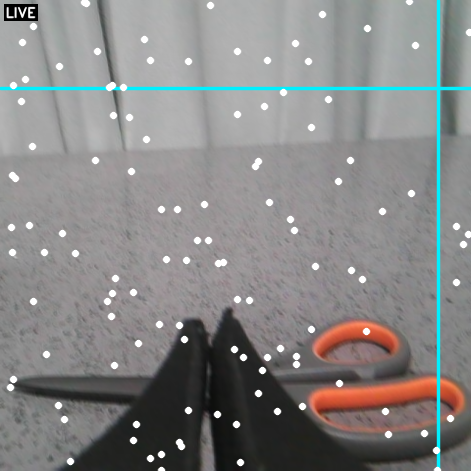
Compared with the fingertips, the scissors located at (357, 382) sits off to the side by 7 cm right.
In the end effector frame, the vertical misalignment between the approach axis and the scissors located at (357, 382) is 7 cm down.
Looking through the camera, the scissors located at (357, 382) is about 21 cm away.
